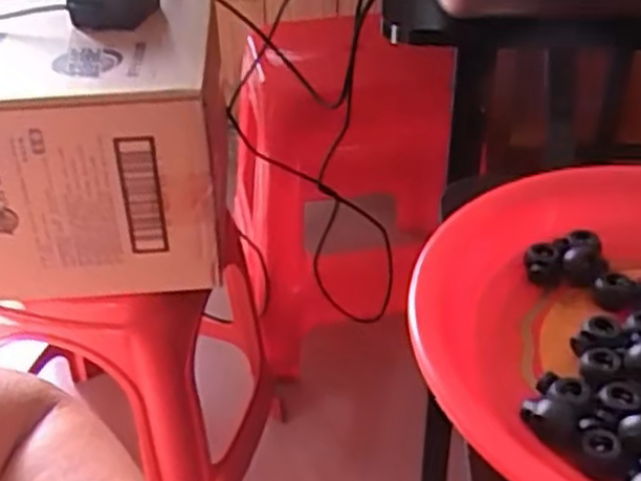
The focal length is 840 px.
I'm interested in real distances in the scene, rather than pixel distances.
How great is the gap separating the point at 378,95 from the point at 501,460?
0.92m

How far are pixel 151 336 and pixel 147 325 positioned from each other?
16 mm

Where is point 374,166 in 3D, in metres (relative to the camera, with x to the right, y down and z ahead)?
(0.090, -0.125, 1.395)

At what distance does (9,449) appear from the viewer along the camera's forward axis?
303 millimetres

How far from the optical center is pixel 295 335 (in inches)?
50.20

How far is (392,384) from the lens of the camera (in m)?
1.18

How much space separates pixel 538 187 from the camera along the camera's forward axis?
1.412 ft

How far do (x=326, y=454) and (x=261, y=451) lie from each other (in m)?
0.11

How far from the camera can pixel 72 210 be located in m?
0.78

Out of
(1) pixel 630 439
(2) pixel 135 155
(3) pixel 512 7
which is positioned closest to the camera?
(1) pixel 630 439

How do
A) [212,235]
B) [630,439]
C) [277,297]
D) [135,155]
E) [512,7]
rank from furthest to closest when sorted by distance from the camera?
[277,297], [212,235], [135,155], [512,7], [630,439]

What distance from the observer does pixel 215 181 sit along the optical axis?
785mm

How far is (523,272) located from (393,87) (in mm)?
775

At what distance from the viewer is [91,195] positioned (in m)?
0.77

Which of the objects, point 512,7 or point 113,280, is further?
point 113,280

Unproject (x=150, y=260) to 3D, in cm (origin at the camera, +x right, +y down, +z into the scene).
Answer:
(-16.8, 1.9, 82.4)

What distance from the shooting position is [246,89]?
48.26 inches

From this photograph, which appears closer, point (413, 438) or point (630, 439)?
point (630, 439)

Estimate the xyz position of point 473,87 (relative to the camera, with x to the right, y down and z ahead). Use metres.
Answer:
(0.136, -0.136, 0.737)

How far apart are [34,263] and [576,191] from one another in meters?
0.57

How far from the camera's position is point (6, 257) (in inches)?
31.90
